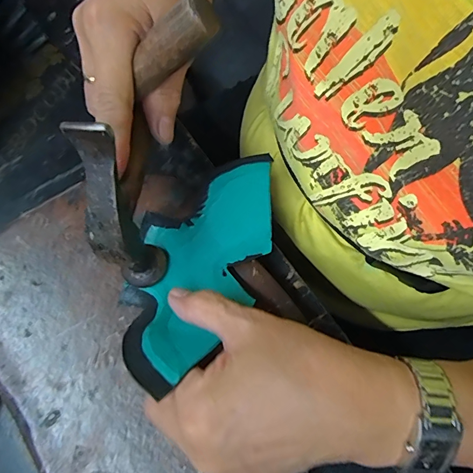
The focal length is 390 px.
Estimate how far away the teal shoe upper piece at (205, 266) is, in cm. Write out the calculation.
Edge pixels: (225, 166), (159, 399)
True span ≈ 15.6 cm
Span in pixels = √((225 − 159)² + (399 − 166)²) = 242 px
Distance from the camera = focal length × true span / span in pixels = 390 × 15.6 / 242 = 25.1 cm
